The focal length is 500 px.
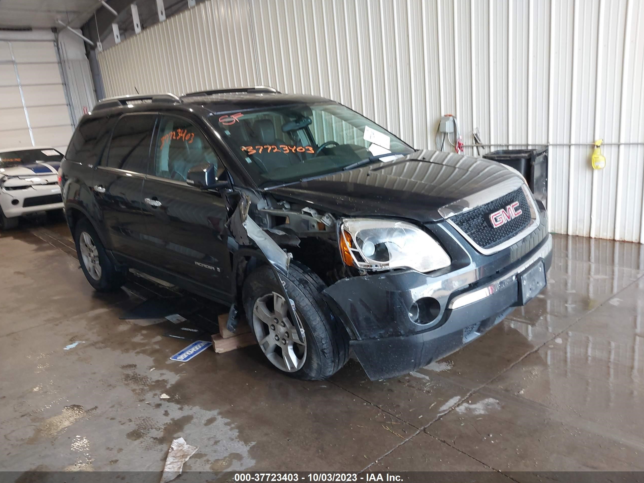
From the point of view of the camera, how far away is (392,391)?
9.43ft

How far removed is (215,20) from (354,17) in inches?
146

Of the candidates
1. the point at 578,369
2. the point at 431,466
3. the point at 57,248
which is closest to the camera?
the point at 431,466

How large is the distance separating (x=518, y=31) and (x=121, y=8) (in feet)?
34.5

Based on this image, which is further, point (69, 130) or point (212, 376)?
point (69, 130)

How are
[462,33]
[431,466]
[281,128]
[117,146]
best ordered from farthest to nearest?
[462,33] > [117,146] > [281,128] > [431,466]

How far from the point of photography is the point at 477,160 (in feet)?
10.6

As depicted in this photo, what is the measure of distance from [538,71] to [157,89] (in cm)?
944

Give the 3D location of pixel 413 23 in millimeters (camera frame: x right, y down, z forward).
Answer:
(1116, -2649, 6077)

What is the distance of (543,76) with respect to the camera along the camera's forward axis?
5178 millimetres

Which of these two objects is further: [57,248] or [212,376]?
[57,248]

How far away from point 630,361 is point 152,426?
276cm

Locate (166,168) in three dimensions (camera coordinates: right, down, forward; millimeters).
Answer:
(-1117, -521, 3590)

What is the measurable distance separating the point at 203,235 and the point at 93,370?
127 centimetres

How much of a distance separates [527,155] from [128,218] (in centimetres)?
381

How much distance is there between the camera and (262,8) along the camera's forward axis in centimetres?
815

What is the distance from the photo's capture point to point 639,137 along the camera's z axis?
4709 mm

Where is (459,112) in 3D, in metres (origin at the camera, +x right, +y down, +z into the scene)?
(1.64, -1.54, 5.98)

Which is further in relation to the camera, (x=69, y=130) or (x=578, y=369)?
(x=69, y=130)

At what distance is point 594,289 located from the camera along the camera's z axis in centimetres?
393

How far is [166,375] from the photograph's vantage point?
3.33 m

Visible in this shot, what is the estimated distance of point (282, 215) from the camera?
2840 mm

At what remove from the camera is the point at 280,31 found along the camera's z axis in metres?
7.98
